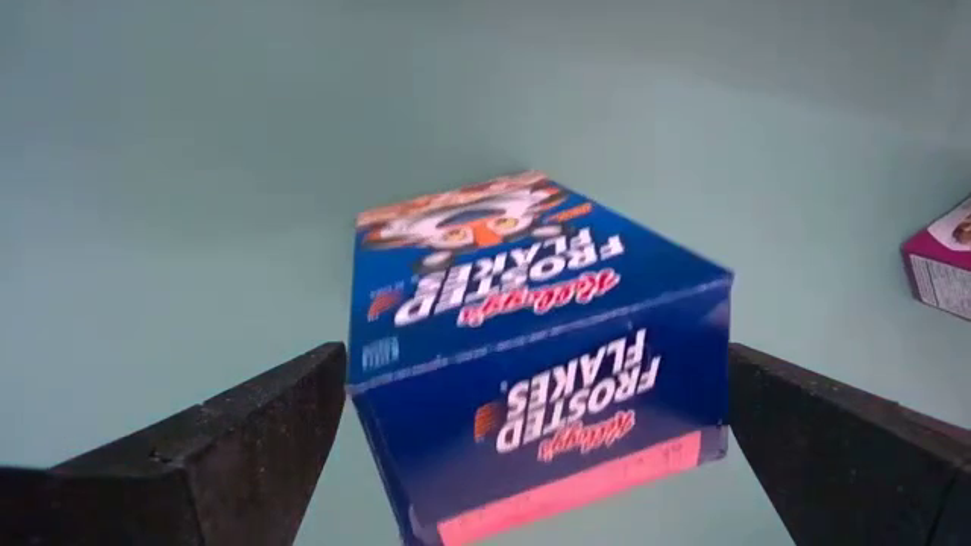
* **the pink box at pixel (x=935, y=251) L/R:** Right.
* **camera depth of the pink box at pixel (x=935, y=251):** 9.7 in.
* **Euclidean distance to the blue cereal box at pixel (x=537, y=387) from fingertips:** 0.9 in.
